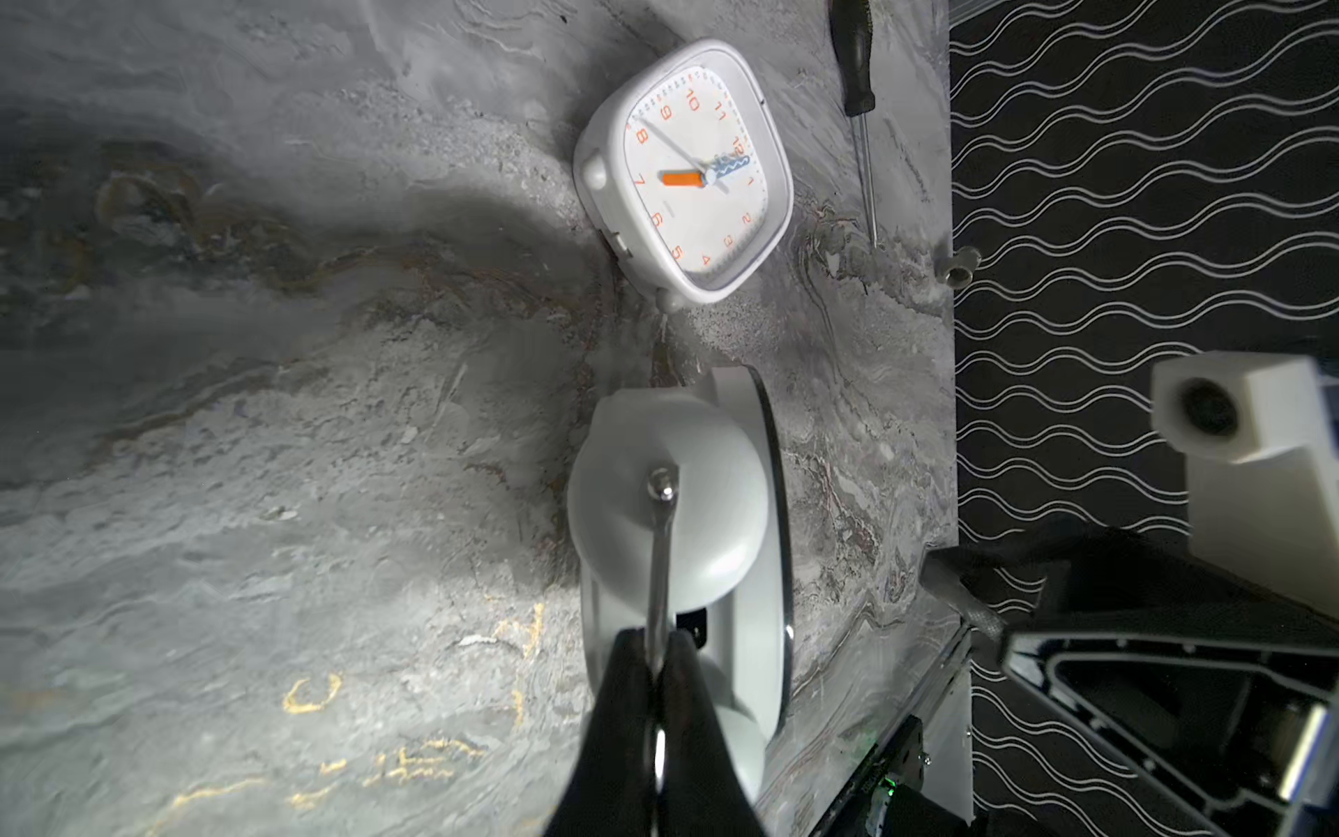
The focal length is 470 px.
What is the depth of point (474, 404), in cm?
17.8
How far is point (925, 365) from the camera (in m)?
0.503
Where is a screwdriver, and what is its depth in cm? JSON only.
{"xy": [853, 62], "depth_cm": 35.7}
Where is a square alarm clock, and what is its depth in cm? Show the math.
Pixel: (685, 190)
Edges: (603, 234), (775, 126)
Apparent size = sqrt((775 - 603)^2 + (234 - 126)^2) = 203 px
Physical size: about 9.6 cm
Depth = focal length * physical size / apparent size = 470 * 9.6 / 203 = 22.2 cm
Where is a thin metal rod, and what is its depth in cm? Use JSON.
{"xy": [858, 120], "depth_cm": 39.2}
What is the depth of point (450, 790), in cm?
17.3
